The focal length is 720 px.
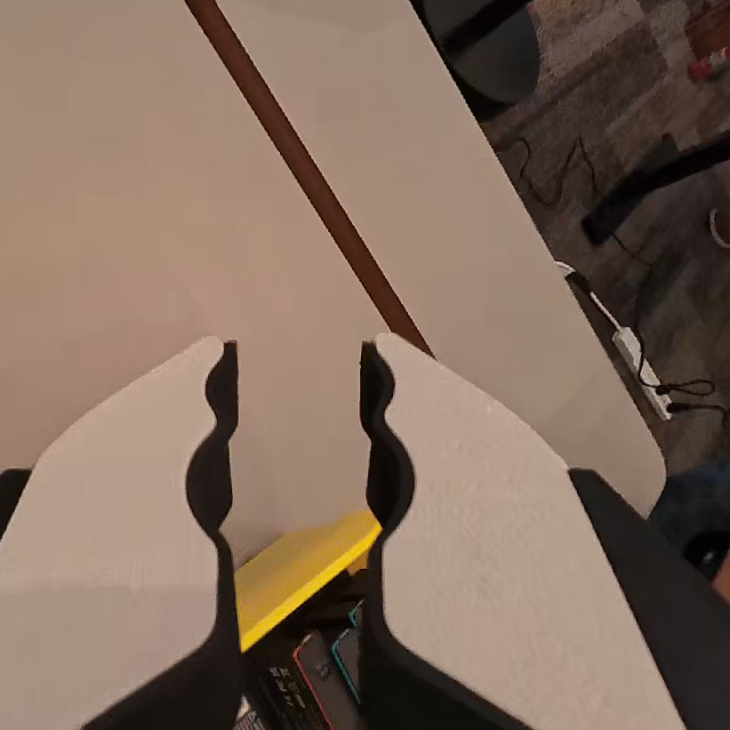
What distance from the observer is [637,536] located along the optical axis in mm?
86

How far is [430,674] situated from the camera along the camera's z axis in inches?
2.68

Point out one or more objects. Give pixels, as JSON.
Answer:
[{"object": "yellow bin", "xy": [305, 560]}]

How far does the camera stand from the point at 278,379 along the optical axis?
0.38m

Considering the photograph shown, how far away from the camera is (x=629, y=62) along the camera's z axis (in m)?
2.16

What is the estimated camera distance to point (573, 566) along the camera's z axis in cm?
8.1

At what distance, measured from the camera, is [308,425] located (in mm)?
387

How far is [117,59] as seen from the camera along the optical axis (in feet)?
1.18

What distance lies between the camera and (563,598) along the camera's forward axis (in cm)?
7.7
